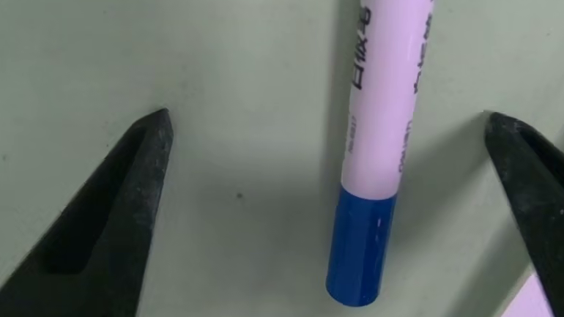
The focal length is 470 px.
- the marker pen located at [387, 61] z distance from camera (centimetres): 10.1
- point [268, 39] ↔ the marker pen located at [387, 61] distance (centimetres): 3.0
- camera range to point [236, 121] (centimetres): 12.4
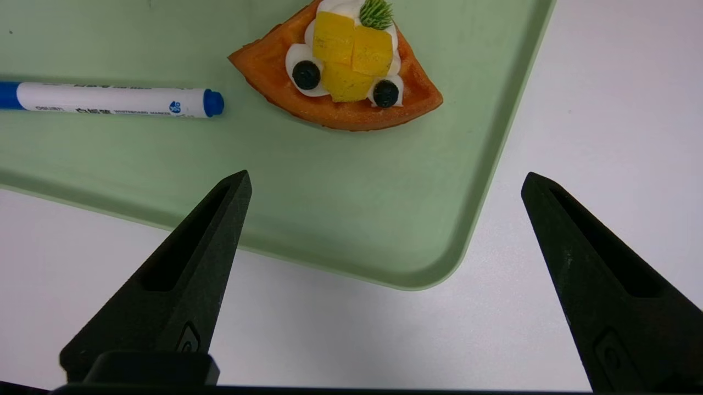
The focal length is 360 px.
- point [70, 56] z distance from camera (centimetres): 20.1
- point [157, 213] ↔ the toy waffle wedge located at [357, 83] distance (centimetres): 15.0
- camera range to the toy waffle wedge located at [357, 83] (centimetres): 16.1
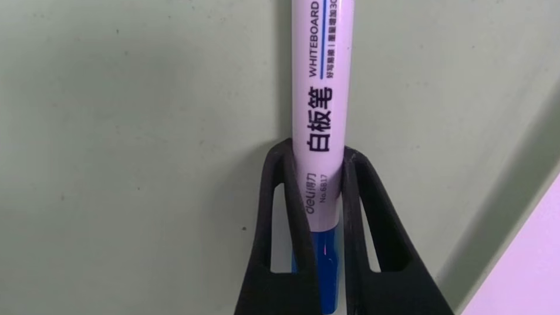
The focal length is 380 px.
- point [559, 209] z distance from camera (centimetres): 12.9
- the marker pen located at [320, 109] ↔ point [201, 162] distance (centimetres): 4.5
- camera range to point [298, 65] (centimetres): 9.7
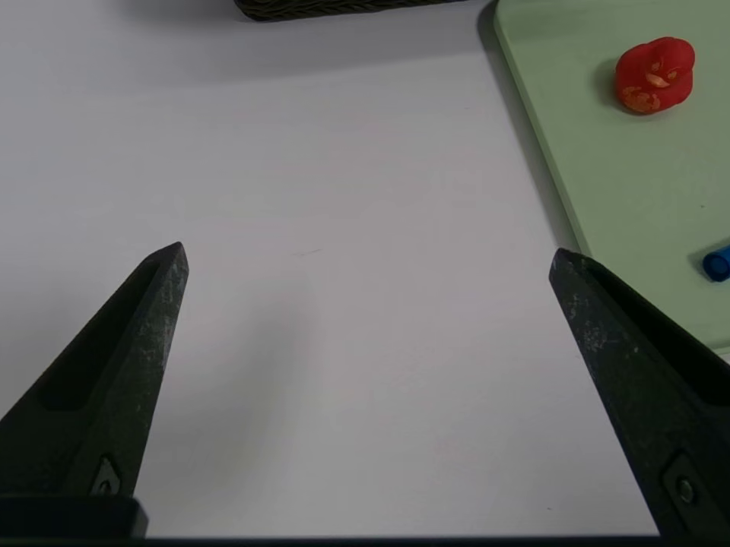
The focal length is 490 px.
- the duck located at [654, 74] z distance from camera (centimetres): 30.2
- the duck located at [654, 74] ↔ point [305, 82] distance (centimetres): 21.1
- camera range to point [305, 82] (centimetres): 31.7
